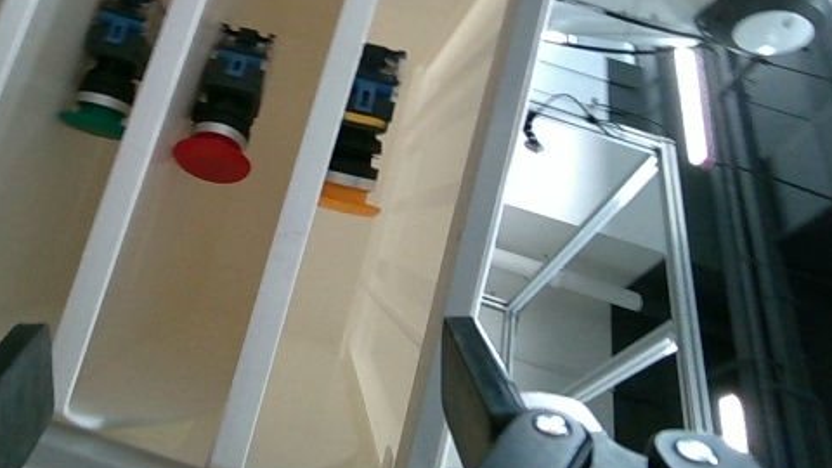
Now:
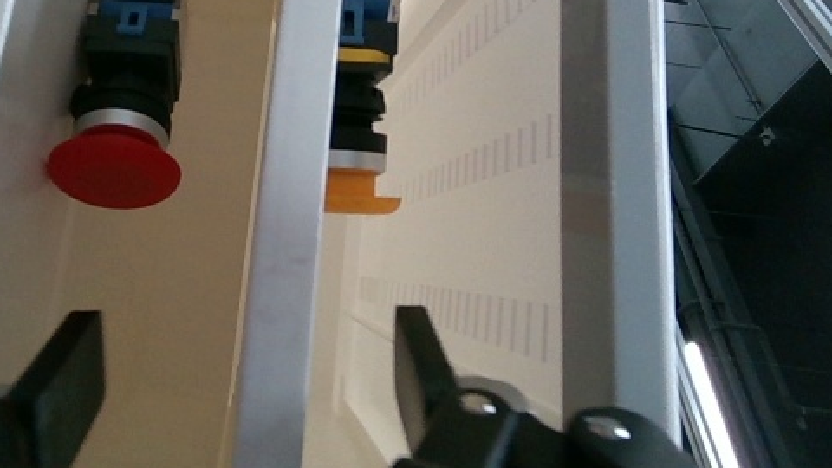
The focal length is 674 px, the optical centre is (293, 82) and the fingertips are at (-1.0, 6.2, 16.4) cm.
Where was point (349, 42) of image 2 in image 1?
[361, 110]
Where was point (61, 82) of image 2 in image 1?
[189, 97]
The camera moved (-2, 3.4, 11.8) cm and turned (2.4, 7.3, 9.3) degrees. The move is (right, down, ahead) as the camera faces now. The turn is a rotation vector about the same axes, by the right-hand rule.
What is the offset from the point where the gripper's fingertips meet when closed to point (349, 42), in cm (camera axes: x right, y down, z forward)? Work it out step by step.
Match in image 1: (361, 110)
Lens distortion: small
With the camera's turn undone = (361, 110) rotated by (-2.4, -7.3, -9.3) degrees = (281, 134)
Shift in y = 134 − 42 = 92 px
Pixels from centre = 134 − 82 = 52 px
Depth = (focal length × move down − pixels from centre × move ahead) ÷ shift = (674 × 3.4 − 52 × 11.8) ÷ 92 = (2291.6 − 613.6) ÷ 92 = 1678 ÷ 92 = 18.2 cm
Right of the camera = (x − centre x) × depth ÷ focal length = (349 − 293) × 18.2 ÷ 674 = 1.5 cm
Down from the camera = (y − centre y) × depth ÷ focal length = (42 − 82) × 18.2 ÷ 674 = -1.1 cm
From the fingertips = (right, down, depth) − fingertips = (1.5, -1.1, 18.2) − (-1.0, 6.2, 16.4) = (2.5, -7.3, 1.8) cm
Between the fingers? no
